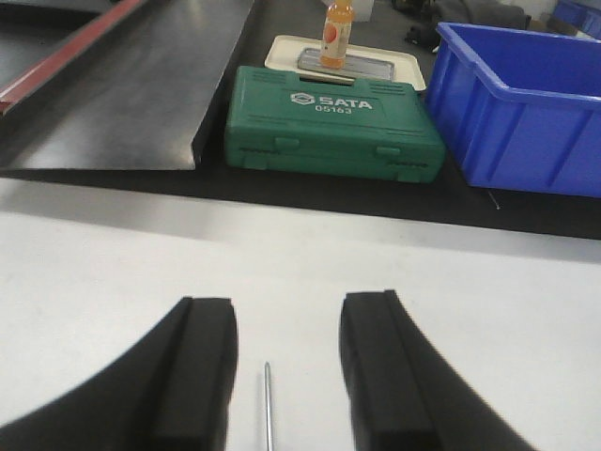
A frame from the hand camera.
Prompt: What's the depth to the surface at x=215, y=334, in centimetres? Round it.
Response: 10cm

Prompt: Between the surface at x=357, y=282 and the surface at x=239, y=172, which is nearer the lens?
Response: the surface at x=357, y=282

Prompt: Compute the depth of the surface at x=294, y=392 in camera coordinates. Answer in centimetres. Round it.
Response: 48cm

